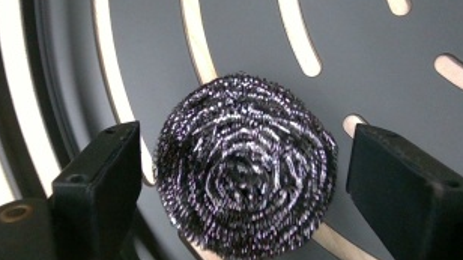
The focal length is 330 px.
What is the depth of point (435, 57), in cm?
12.6
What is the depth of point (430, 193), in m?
0.07
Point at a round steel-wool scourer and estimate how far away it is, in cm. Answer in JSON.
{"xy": [245, 163], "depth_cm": 9.8}
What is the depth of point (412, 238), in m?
0.07
